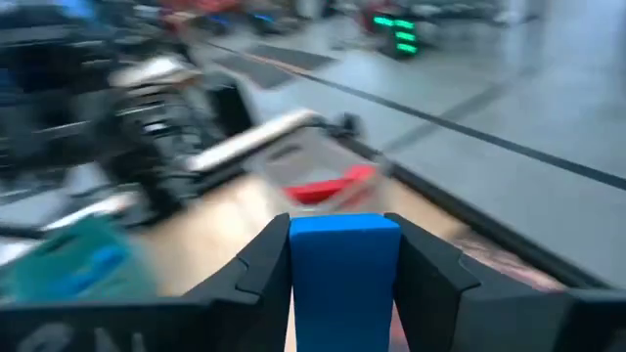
**Does the spot at 578,135 sit beyond the 92 centimetres mark from the camera?**
Yes

**Which sits in front relative to the camera, the spot at 558,273 or the spot at 496,193?**
The spot at 558,273

**What distance is the blue block at 344,256 from the camera at? No need to be exact.**
Approximately 8 centimetres

